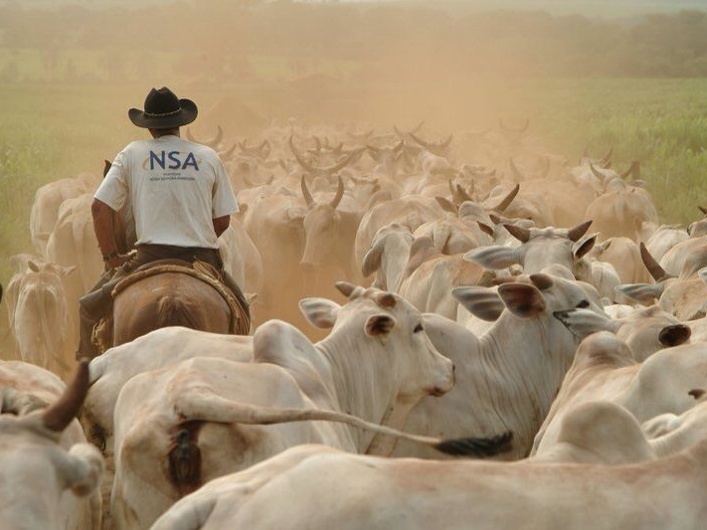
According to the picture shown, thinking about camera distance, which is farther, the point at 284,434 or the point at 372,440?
the point at 372,440

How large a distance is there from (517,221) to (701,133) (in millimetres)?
39576

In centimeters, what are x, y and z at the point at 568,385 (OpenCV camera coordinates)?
(90, 50, 1172)

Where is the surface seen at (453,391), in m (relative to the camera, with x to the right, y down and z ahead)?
(0.51, 0.64, 14.19)

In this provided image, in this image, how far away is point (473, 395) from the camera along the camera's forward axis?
14.3 m

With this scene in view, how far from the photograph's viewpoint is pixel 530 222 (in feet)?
74.8

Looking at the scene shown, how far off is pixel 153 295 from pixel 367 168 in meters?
33.2

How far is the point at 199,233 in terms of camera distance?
15.6 m

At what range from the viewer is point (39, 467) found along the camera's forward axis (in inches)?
316

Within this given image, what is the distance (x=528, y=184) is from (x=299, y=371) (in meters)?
24.5

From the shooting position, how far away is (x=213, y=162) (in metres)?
15.8

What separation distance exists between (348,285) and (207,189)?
241cm

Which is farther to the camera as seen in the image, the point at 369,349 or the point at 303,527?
the point at 369,349

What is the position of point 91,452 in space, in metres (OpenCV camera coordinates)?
(-0.79, 0.57, 8.55)

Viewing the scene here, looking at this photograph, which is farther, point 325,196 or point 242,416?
point 325,196

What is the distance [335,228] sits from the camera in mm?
29517

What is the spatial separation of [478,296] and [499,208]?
42.9 feet

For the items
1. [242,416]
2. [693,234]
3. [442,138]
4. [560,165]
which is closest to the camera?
[242,416]

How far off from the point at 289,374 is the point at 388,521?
4.09 metres

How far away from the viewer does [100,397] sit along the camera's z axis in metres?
11.4

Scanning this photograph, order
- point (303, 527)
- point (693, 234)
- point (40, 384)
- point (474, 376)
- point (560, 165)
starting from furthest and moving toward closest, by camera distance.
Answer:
point (560, 165) → point (693, 234) → point (474, 376) → point (40, 384) → point (303, 527)

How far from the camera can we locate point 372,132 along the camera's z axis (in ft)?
202

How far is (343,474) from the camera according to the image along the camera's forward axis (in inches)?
259
